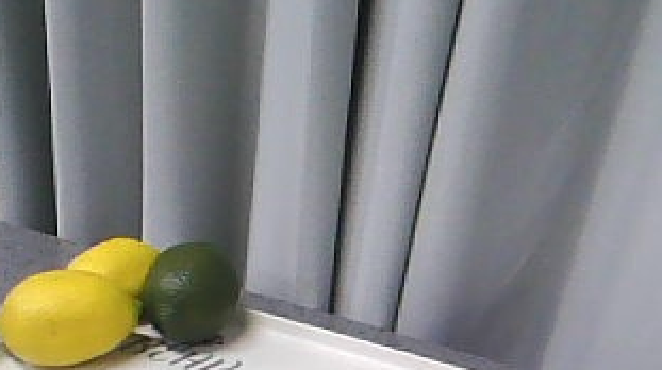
is the lime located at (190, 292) more than 4 centimeters across
(Y/N)
=> Y.
To sit in the horizontal centre of the image, should the lime move right or left?
=> Right.
